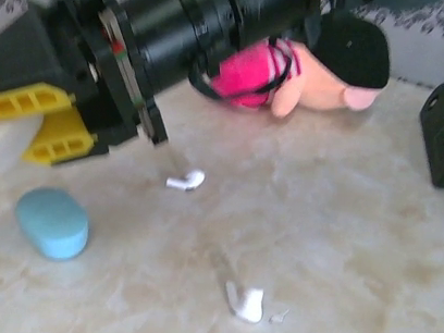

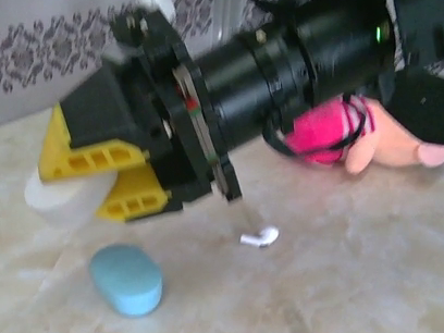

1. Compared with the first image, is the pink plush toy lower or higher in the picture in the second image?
lower
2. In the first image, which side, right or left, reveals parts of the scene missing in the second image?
right
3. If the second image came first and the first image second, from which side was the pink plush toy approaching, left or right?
right
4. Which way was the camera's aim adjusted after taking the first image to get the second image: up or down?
up
